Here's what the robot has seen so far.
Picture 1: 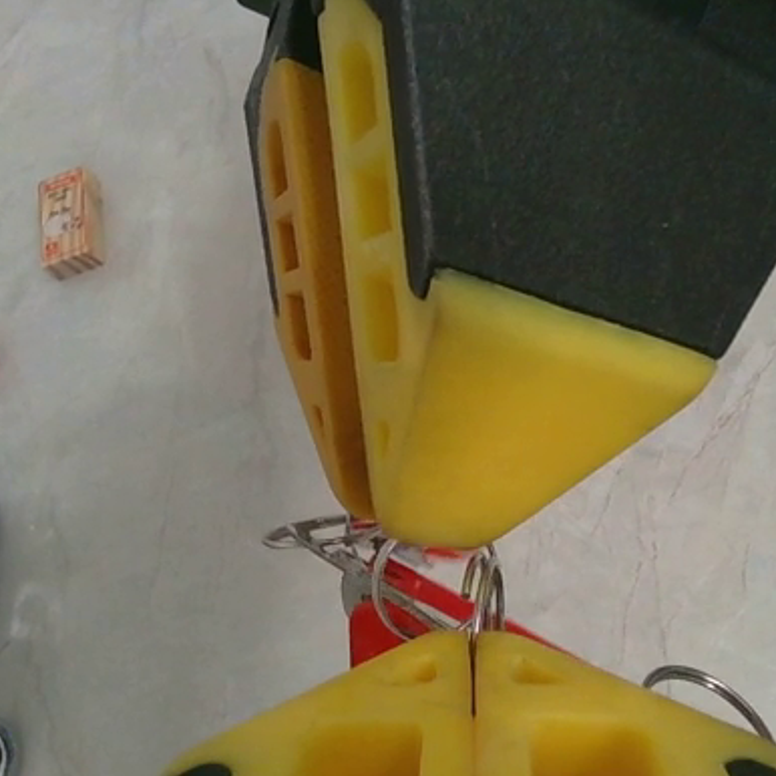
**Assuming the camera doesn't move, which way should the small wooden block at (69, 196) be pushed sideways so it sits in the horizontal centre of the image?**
right

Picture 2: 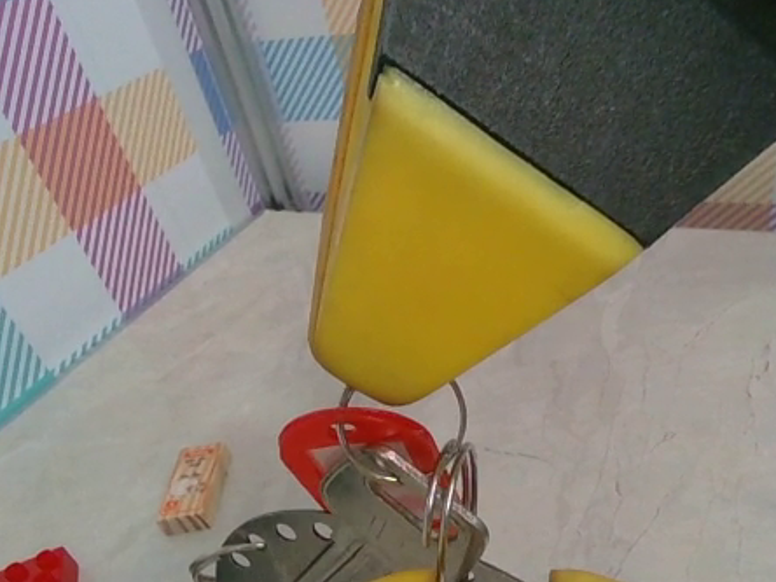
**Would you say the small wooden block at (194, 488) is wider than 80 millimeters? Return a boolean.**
False

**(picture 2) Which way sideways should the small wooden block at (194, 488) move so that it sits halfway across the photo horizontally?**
right

